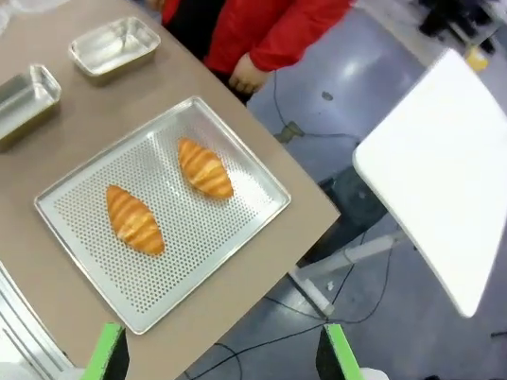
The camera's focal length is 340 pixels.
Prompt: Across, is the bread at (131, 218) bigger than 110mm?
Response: No

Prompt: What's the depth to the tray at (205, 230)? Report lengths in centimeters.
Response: Close to 63.6cm.

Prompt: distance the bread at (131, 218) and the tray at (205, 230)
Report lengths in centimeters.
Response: Roughly 14.5cm.

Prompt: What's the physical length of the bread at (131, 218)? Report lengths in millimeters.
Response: I'd put the bread at (131, 218) at 129mm.

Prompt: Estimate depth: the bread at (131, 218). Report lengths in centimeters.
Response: It's roughly 55.5cm from the lens.

